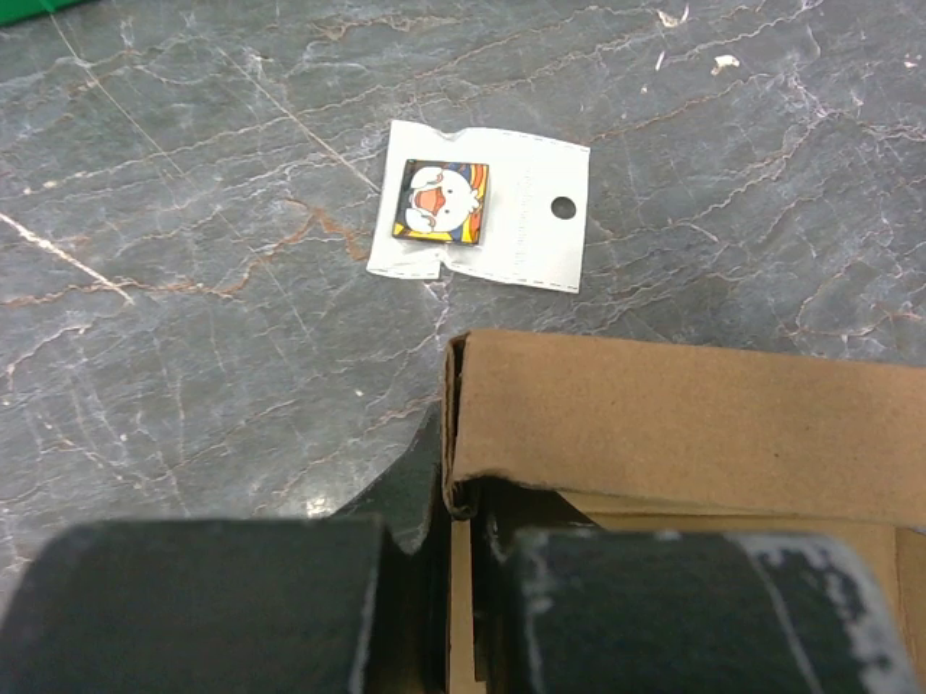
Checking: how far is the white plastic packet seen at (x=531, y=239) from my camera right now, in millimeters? 171 mm.
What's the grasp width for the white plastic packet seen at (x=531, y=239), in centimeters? 6.3 cm.
